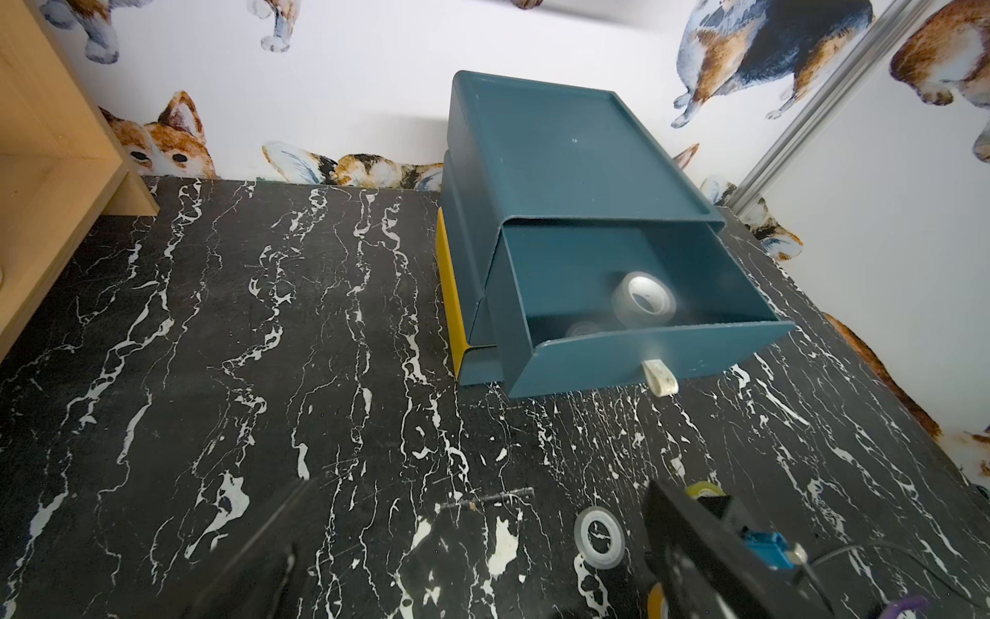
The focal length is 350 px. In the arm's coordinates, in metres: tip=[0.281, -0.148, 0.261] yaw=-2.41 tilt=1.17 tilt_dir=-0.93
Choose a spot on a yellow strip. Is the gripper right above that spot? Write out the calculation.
Yellow strip: at (462, 342)
Where the gripper would land: (419, 572)
Gap right in the image ≈ 0.018 m
Gap up in the image ≈ 0.171 m
Image right, in the arm's axes = (cos(yaw), sin(yaw)) = (cos(-2.41), sin(-2.41)) = (-0.744, -0.668)
Image up, in the arm's axes = (-sin(yaw), cos(yaw)) = (0.668, -0.744)
Move = gap right × image right + gap up × image up = 0.018 × (-0.744, -0.668) + 0.171 × (0.668, -0.744) = (0.101, -0.139) m
Target = tip + move = (0.281, -0.148) + (0.101, -0.139) = (0.382, -0.287) m
Length of the move = √(0.101² + (-0.139)²) = 0.172 m
Lined up (within 0.02 m)? 0.172 ≥ 0.02, so no
